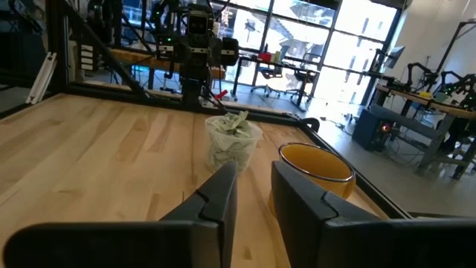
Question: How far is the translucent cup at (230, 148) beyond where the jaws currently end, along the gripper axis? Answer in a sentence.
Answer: The along-axis distance from the fingertips to the translucent cup at (230, 148) works out to 28.4 centimeters.

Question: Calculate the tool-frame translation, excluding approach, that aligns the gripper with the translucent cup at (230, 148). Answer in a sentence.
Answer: The sideways and vertical offset from the gripper's axis to the translucent cup at (230, 148) is 2.0 centimeters left and 11.5 centimeters down.

